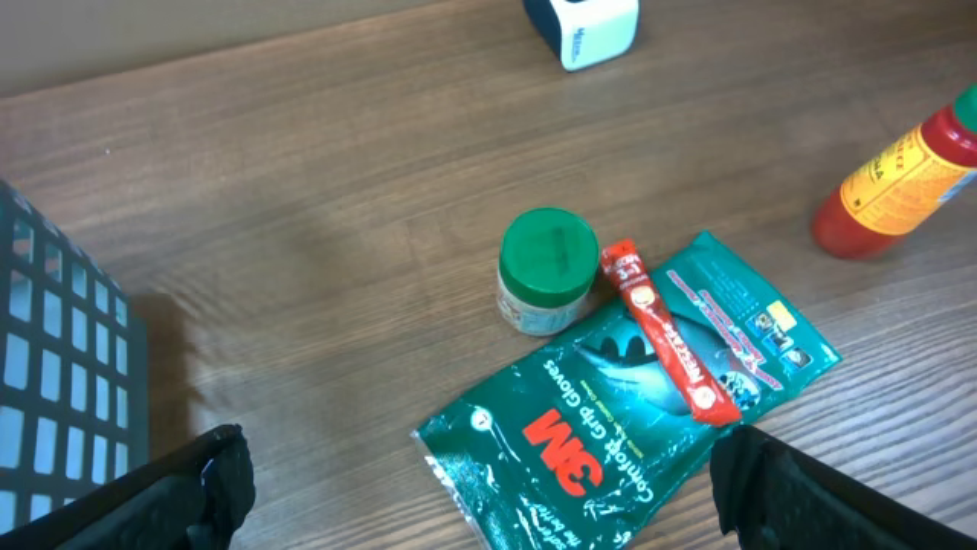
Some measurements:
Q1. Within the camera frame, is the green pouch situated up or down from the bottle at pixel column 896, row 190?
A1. Down

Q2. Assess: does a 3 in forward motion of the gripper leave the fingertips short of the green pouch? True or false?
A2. True

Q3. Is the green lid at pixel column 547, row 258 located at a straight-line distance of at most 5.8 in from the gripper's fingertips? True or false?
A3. False

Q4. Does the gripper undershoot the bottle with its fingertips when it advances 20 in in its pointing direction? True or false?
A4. False

